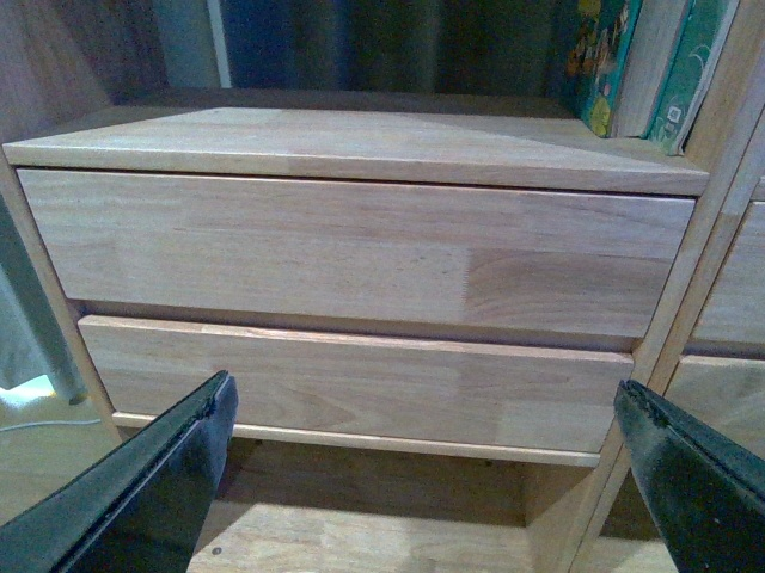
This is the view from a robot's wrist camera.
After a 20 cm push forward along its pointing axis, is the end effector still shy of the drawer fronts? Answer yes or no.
Yes
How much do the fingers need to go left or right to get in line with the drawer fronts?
3.8 cm to the left, more or less.
